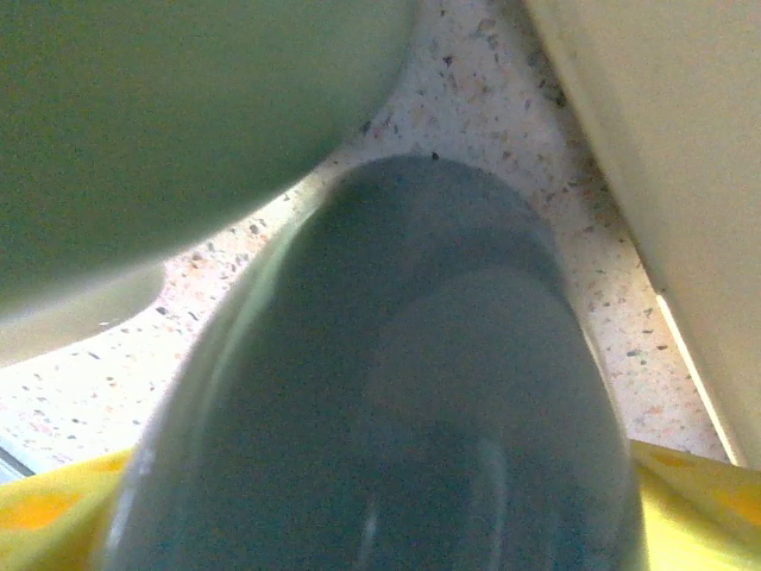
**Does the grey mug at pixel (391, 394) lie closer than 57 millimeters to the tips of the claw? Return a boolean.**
True

